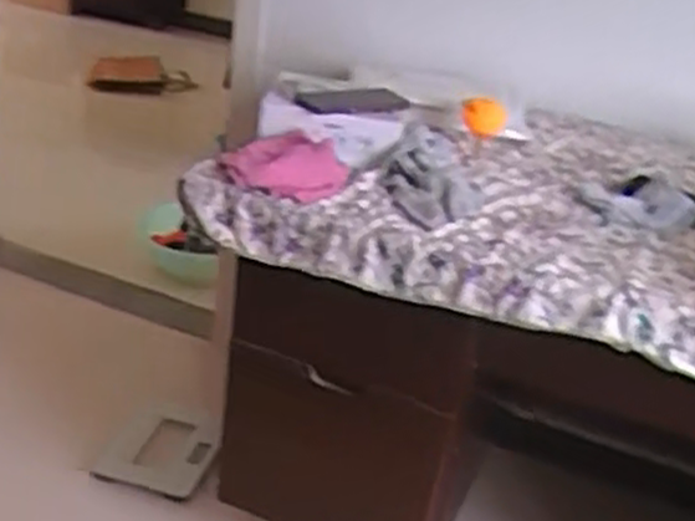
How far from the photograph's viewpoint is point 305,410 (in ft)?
4.799

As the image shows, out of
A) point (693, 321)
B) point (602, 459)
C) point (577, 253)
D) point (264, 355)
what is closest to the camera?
point (693, 321)

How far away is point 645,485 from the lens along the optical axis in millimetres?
1815

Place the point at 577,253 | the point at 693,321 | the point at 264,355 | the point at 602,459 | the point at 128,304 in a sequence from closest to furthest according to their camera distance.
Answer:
the point at 693,321
the point at 577,253
the point at 264,355
the point at 602,459
the point at 128,304

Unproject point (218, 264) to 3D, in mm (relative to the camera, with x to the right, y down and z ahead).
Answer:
(-341, 10, 2500)

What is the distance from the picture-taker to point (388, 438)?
55.91 inches

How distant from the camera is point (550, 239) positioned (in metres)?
1.252

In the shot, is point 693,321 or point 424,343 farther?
point 424,343

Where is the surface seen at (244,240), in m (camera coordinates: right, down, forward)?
(-0.139, -0.027, 1.279)

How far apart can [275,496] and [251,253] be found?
48.0cm

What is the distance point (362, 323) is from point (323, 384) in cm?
15.4

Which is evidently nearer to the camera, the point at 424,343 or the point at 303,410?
the point at 424,343

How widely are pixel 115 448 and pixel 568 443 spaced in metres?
0.896

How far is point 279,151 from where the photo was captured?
1.295 metres

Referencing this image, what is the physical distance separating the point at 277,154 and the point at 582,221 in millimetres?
428

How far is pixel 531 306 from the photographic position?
1.154 metres

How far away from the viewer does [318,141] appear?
1378 mm

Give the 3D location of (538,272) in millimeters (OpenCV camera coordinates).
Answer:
(233, 15, 1161)

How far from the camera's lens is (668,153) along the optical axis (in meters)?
1.631

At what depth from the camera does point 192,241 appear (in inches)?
97.74

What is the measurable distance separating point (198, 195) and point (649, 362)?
1.982ft

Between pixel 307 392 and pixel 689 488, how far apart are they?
2.660 feet

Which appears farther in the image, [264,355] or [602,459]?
[602,459]
